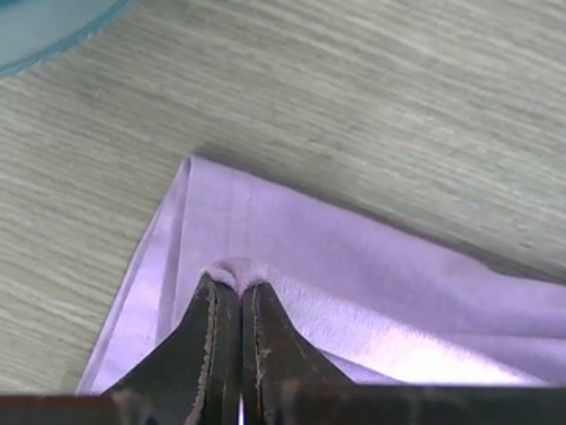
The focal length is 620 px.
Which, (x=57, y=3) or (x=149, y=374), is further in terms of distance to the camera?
(x=57, y=3)

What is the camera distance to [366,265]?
8.47 inches

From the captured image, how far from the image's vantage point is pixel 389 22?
20.2cm

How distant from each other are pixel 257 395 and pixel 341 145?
14.2cm

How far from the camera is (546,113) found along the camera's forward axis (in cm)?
21.1

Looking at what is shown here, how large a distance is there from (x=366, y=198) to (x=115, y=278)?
9.3 centimetres

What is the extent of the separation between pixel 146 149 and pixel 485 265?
126 millimetres

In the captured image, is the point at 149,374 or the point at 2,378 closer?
the point at 149,374

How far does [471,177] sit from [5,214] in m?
0.162

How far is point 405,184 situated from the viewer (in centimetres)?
21.4

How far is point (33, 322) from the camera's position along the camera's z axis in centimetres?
22.0

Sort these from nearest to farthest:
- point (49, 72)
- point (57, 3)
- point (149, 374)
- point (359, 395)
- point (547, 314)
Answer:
point (359, 395) → point (149, 374) → point (57, 3) → point (49, 72) → point (547, 314)

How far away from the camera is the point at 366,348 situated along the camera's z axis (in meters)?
0.215

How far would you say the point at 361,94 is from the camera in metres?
0.207

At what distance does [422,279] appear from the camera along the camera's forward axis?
0.217m

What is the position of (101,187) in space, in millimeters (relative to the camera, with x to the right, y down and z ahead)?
(-63, -9, 210)

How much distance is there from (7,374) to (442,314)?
161mm

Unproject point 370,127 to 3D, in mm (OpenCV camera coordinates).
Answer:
(29, -28, 209)

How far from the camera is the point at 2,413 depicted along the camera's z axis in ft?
0.106

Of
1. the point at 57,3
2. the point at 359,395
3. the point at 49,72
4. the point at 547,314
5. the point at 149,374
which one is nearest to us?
the point at 359,395

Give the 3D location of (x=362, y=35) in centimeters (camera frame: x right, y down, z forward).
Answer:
(2.6, -5.8, 20.3)

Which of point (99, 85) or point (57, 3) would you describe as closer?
point (57, 3)

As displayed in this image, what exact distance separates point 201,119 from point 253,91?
0.020m
